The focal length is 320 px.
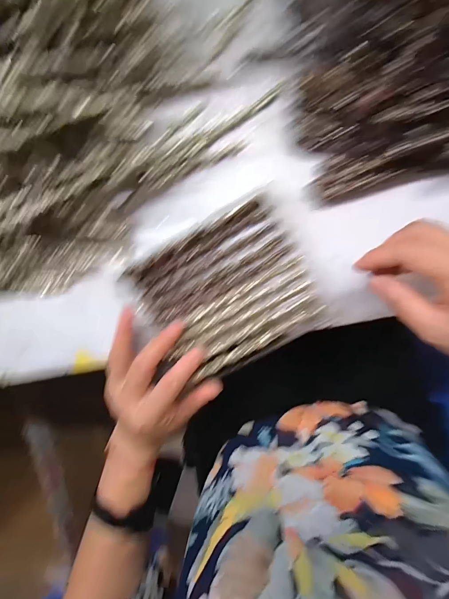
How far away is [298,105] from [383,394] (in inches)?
18.17

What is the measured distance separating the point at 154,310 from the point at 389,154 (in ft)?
0.84

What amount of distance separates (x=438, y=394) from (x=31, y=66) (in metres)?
0.61

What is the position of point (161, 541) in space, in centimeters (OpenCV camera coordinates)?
(-7.7, 29.7, 39.1)

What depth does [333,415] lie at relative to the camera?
0.32 m

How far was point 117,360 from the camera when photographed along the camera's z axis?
31.3 cm

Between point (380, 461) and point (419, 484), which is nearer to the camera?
point (419, 484)

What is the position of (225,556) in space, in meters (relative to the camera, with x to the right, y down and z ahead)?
(0.000, 0.179, 0.223)

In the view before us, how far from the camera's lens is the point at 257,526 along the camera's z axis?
227mm

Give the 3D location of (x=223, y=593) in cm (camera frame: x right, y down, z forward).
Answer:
(-0.1, 18.9, 20.4)

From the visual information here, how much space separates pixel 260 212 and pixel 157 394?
0.20 m

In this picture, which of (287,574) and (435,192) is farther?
(435,192)

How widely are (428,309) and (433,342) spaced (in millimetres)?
25

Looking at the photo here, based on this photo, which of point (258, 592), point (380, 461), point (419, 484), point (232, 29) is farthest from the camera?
point (232, 29)

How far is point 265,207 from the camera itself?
0.30m

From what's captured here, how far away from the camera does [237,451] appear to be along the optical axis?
0.33m

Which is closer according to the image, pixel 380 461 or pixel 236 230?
pixel 380 461

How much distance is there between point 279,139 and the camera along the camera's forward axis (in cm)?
29.6

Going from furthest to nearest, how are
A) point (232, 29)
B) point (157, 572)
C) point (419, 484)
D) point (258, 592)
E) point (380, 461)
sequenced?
point (157, 572), point (232, 29), point (380, 461), point (419, 484), point (258, 592)

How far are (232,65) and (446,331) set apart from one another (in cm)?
29.2

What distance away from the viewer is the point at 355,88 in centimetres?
25.5

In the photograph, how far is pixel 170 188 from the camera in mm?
309

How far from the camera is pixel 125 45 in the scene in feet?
0.83
